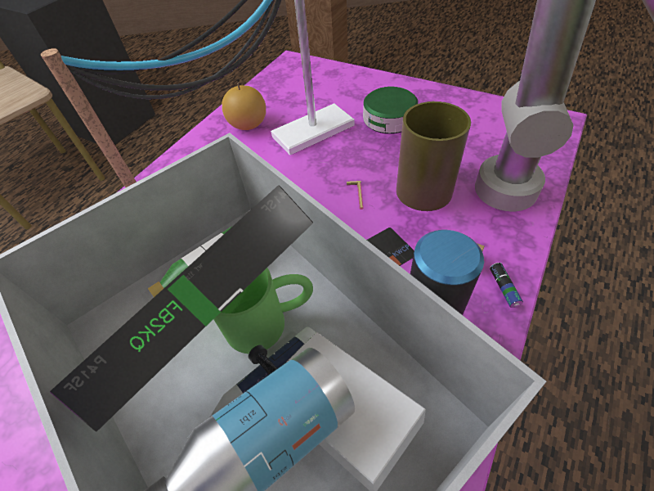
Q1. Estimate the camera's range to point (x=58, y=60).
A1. Approx. 38.1 cm

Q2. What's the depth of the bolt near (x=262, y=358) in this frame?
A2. Approx. 31.6 cm

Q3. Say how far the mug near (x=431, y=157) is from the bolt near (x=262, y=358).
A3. Approx. 28.4 cm

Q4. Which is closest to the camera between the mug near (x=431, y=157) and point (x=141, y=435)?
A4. Point (x=141, y=435)

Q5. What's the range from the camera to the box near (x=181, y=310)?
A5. Approx. 26.2 cm

